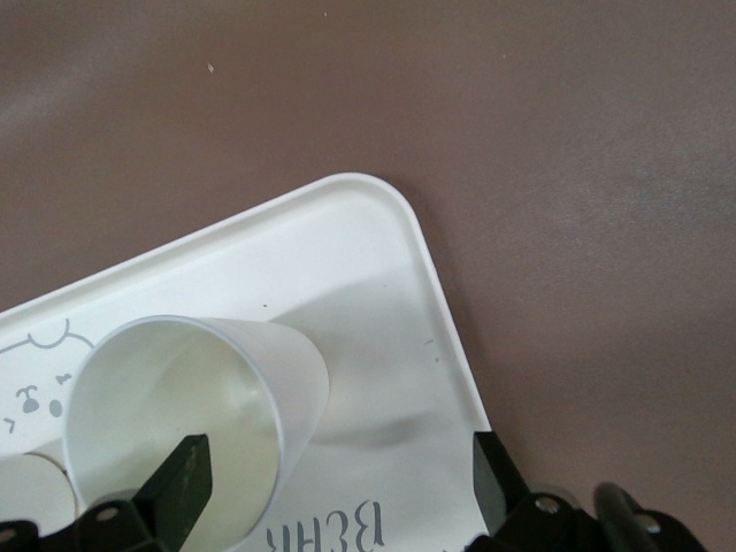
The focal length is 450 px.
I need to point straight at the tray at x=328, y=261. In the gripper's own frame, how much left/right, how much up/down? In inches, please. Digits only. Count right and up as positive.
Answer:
-0.3, 2.4
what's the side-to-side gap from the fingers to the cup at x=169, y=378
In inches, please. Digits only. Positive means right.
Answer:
-2.9
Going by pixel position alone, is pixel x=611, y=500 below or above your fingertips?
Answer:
below
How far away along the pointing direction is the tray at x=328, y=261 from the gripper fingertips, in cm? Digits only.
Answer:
5.5
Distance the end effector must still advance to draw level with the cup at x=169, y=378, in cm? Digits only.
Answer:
2.3
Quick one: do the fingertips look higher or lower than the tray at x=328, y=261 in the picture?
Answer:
lower
